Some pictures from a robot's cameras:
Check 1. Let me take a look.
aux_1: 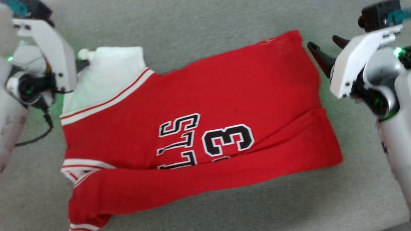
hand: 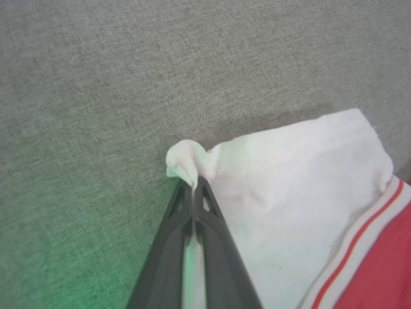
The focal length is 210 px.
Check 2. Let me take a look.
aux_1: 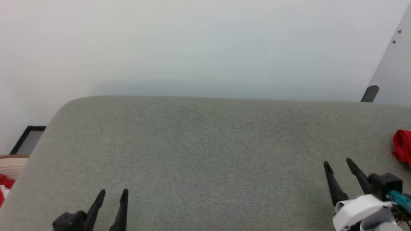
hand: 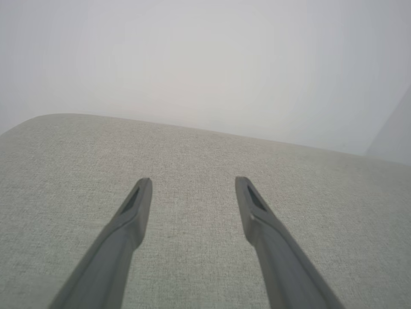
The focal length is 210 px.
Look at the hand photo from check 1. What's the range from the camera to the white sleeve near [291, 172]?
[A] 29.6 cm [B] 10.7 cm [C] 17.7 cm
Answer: B
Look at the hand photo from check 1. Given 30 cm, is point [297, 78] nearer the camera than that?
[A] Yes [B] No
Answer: A
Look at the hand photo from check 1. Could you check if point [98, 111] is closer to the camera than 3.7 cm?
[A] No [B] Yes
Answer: A
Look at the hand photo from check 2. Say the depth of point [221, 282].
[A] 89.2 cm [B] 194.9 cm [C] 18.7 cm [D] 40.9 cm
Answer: C
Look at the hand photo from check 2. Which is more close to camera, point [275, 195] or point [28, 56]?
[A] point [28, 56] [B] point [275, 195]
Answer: B
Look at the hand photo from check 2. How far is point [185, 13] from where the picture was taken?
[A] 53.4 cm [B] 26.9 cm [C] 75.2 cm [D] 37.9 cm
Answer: A
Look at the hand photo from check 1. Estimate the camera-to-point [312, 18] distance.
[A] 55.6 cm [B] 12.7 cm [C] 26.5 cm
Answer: B
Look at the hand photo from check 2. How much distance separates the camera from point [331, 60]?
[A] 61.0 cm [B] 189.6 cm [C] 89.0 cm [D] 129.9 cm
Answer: A
